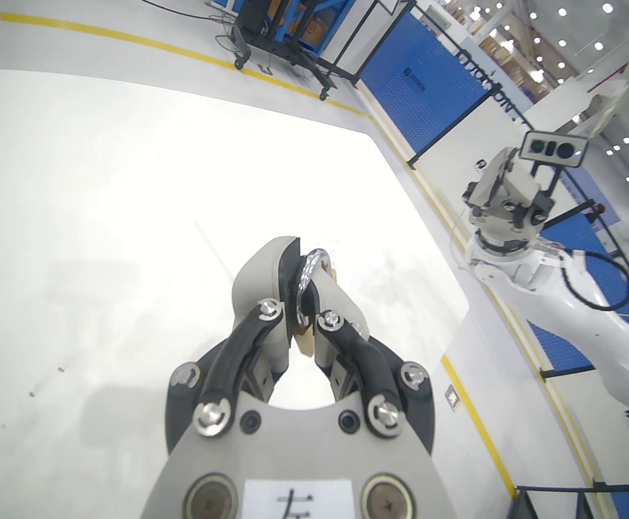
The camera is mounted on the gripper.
Identify whichever of pixel (x=222, y=283) and pixel (x=305, y=101) lies farther from the camera. Answer: Pixel (x=305, y=101)
Identify whichever of pixel (x=370, y=65) and pixel (x=443, y=58) lies farther from the camera. Answer: Pixel (x=370, y=65)
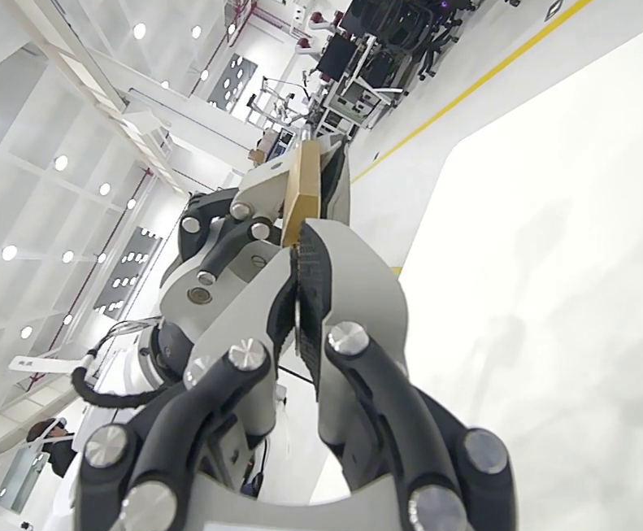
Identify whichever of pixel (x=497, y=53) and pixel (x=490, y=311) lies farther from the camera. Answer: Pixel (x=497, y=53)
Identify whichever of pixel (x=88, y=267) and pixel (x=449, y=172) lies farther from the camera. Answer: Pixel (x=88, y=267)
